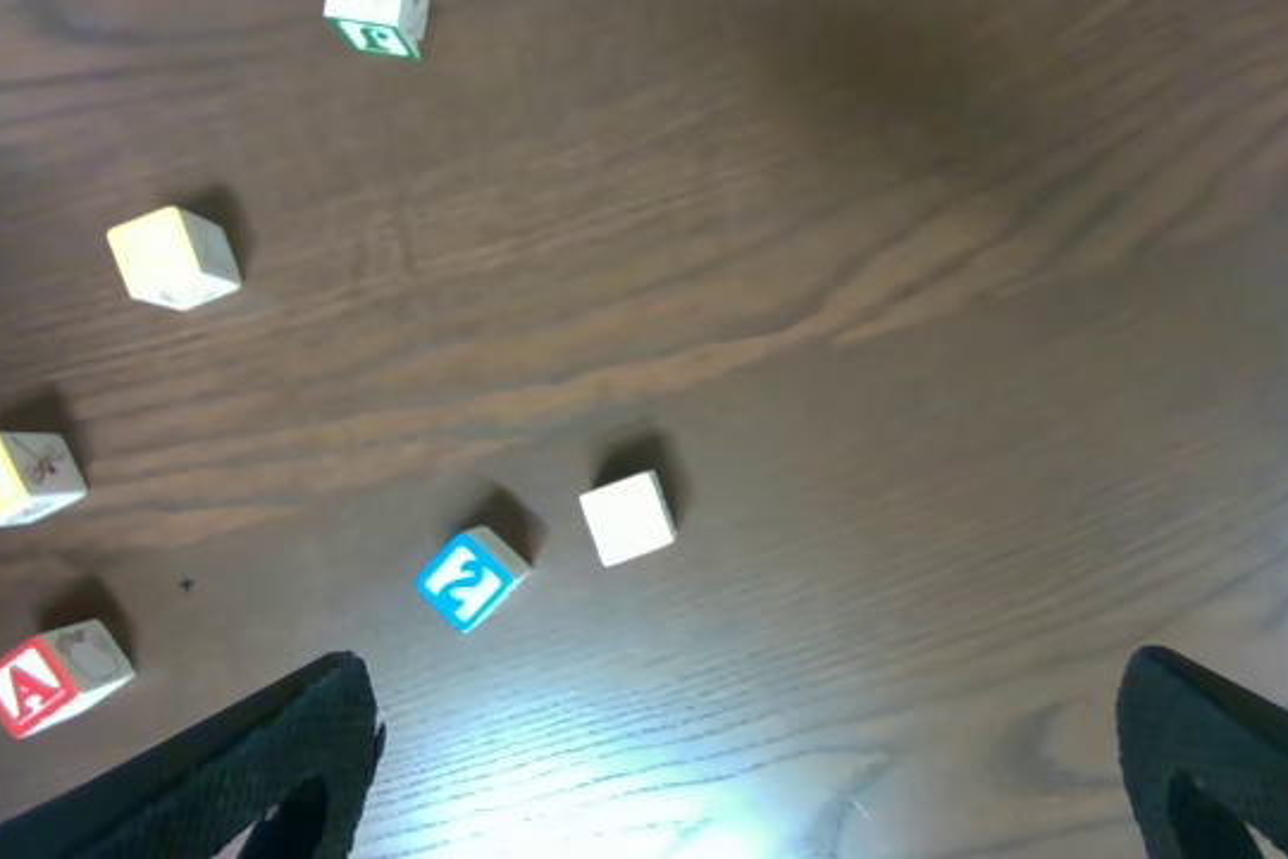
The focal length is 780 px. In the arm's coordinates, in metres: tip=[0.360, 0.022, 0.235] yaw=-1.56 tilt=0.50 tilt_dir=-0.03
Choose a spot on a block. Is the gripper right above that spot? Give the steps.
Block: at (177, 263)
Going straight down, the gripper lands at: (724, 546)
Gap right in the image ≈ -0.221 m
Gap up in the image ≈ 0.113 m
Image right, in the arm's axes = (cos(yaw), sin(yaw)) = (cos(-1.56), sin(-1.56)) = (0.011, -1.000)
Image up, in the arm's axes = (-sin(yaw), cos(yaw)) = (1.000, 0.011)
Move = gap right × image right + gap up × image up = -0.221 × (0.011, -1.000) + 0.113 × (1.000, 0.011) = (0.111, 0.222) m
Target = tip + move = (0.360, 0.022) + (0.111, 0.222) = (0.471, 0.244) m
Length of the move = √(0.111² + 0.222²) = 0.248 m
Lined up (within 0.02 m)? 0.248 ≥ 0.02, so no
